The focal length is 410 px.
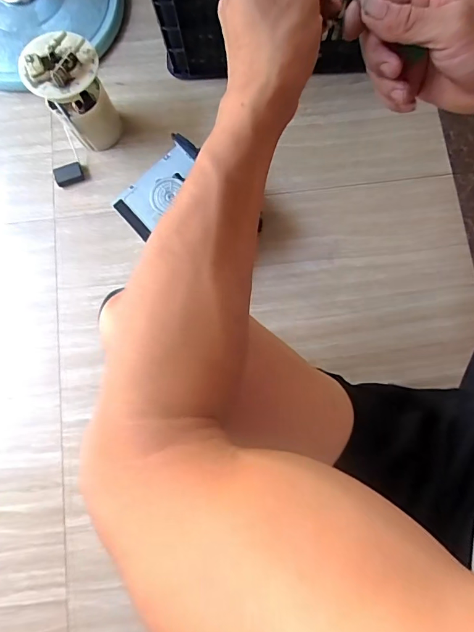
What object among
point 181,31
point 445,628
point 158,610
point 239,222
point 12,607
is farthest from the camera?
point 12,607

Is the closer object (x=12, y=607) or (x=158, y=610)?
(x=158, y=610)

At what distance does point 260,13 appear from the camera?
236 millimetres

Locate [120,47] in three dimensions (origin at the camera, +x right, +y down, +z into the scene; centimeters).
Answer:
(-24.6, -57.0, 82.1)

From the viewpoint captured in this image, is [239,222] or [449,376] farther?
[449,376]

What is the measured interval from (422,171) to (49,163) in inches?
29.31

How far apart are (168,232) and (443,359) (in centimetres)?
67.8

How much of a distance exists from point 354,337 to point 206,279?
1.908 feet

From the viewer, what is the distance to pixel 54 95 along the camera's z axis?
2.000 ft

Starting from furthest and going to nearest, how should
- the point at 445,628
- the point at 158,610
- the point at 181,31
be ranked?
1. the point at 181,31
2. the point at 158,610
3. the point at 445,628

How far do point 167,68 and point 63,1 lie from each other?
0.250 meters

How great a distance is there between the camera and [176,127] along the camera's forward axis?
792mm

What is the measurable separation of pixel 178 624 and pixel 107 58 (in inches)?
37.81

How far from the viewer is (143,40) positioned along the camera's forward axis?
0.817 metres

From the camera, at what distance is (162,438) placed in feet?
0.706

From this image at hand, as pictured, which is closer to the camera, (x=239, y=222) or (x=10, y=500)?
(x=239, y=222)

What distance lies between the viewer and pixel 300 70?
0.247 meters

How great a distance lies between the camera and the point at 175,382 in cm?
22.5

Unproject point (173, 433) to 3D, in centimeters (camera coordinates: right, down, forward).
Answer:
(-3.1, 5.7, 21.7)

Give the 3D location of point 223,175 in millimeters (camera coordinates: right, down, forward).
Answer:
(-8, -86, 241)

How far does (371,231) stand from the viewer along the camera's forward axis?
2.584 feet

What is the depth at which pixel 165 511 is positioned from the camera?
19.6cm

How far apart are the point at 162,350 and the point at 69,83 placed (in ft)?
1.906
